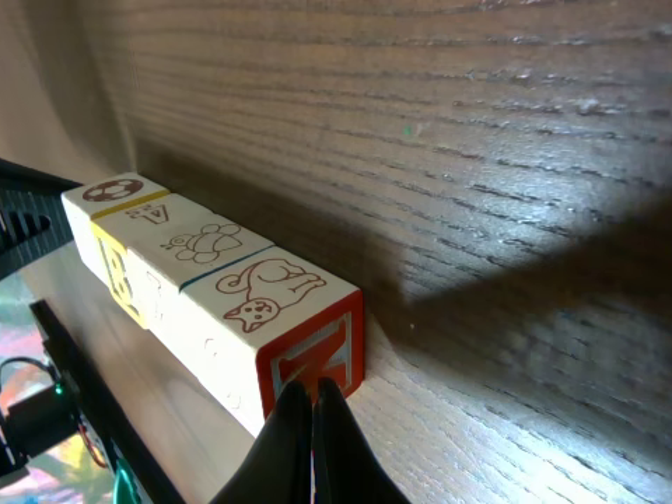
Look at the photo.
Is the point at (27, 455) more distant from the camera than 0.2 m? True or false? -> true
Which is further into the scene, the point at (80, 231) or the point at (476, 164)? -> point at (80, 231)
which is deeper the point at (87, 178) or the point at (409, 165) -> point at (87, 178)
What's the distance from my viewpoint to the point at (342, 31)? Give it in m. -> 0.077
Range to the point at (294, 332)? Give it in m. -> 0.089
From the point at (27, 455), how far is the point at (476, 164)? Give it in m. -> 0.563
